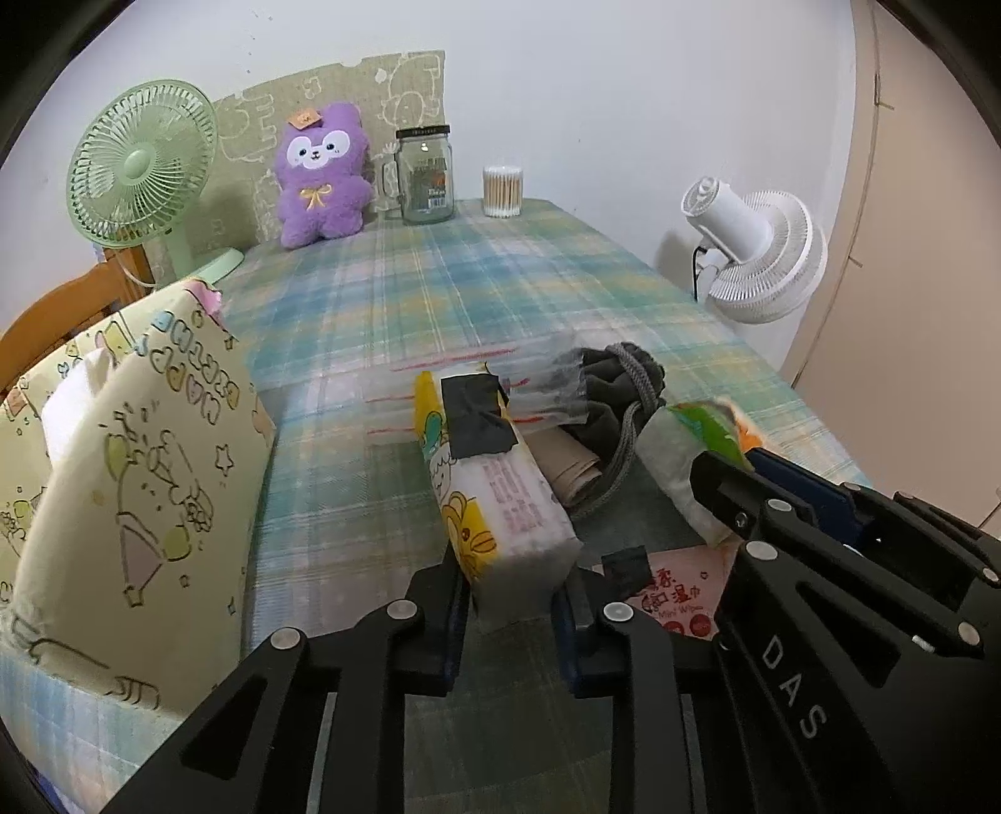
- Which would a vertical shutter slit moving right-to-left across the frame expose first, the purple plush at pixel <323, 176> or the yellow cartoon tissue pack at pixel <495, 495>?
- The yellow cartoon tissue pack
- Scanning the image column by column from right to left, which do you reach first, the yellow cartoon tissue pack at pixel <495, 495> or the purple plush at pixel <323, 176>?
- The yellow cartoon tissue pack
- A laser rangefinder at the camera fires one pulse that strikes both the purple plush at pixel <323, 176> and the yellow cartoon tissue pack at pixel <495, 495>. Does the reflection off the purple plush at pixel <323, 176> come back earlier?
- No
